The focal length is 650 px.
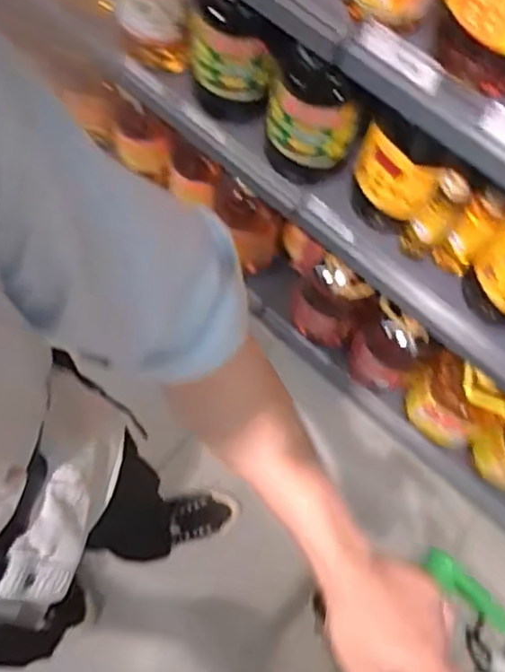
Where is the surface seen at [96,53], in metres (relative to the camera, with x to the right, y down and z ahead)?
(-0.294, -0.541, 1.179)

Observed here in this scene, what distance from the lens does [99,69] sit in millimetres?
1207

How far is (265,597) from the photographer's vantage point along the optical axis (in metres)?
1.34

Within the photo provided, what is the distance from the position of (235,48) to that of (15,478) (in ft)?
2.54

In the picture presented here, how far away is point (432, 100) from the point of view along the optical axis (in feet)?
2.37

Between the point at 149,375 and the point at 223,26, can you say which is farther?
the point at 223,26

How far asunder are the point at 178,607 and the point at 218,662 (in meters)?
0.12

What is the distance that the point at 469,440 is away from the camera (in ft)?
4.18

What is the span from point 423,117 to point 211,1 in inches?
16.27

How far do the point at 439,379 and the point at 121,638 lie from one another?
31.64 inches

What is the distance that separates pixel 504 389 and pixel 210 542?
2.201 ft

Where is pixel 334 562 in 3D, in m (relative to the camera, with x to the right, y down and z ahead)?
(0.060, 0.158, 0.485)

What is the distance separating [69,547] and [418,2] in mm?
654

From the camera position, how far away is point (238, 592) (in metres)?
1.35

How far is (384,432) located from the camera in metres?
1.46

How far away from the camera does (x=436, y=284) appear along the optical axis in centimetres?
108.4

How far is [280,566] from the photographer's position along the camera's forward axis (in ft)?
4.45

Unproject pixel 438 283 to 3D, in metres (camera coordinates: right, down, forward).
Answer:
(0.316, -0.096, 1.082)

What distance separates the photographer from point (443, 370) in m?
1.19
